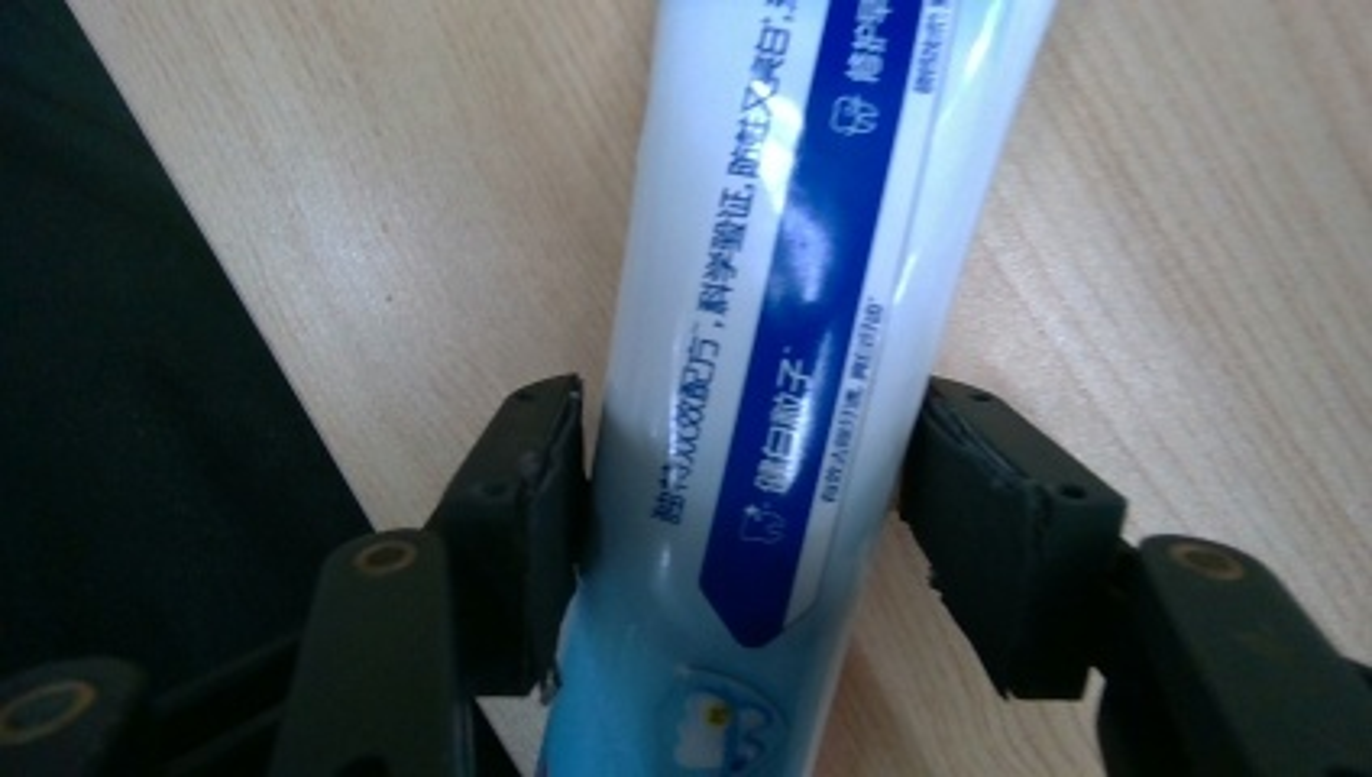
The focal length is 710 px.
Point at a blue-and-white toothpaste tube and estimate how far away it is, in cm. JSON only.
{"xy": [829, 105], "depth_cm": 7.0}
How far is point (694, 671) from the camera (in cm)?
7.7
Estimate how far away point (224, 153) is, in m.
0.12
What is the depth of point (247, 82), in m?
0.11
